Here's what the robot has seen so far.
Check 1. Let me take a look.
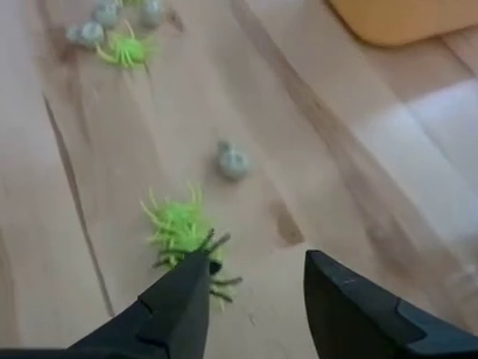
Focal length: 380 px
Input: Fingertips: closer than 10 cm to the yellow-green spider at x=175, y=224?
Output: Yep
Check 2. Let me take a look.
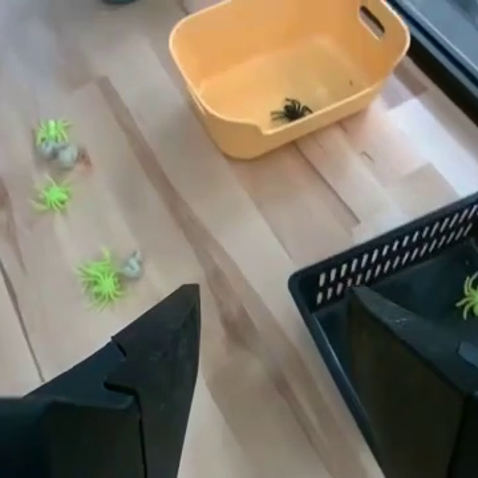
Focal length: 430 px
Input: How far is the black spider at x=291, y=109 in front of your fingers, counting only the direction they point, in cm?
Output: 25.0 cm
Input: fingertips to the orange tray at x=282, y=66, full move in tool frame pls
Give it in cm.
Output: Right: 2.3 cm, up: 6.0 cm, forward: 28.5 cm
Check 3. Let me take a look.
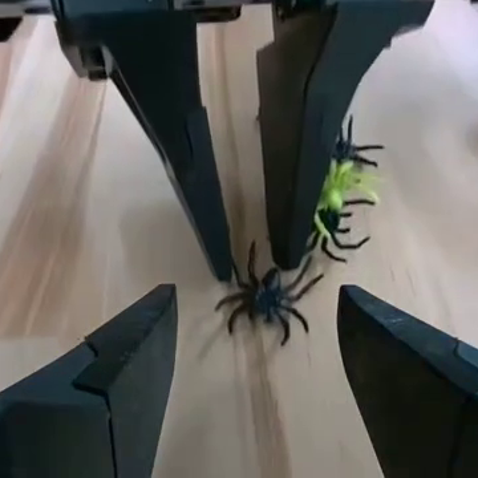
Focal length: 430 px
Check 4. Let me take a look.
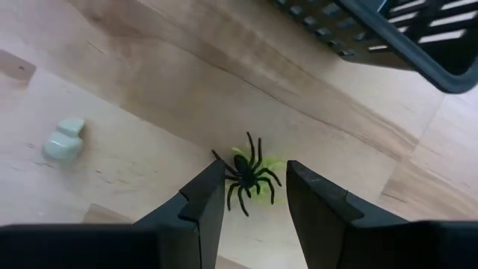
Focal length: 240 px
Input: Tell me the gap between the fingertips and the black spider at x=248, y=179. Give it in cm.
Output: 1.0 cm
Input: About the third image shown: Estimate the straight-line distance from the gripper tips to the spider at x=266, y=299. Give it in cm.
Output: 2.3 cm
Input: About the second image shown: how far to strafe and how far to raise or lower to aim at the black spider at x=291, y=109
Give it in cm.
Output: Right: 2.8 cm, up: 2.9 cm
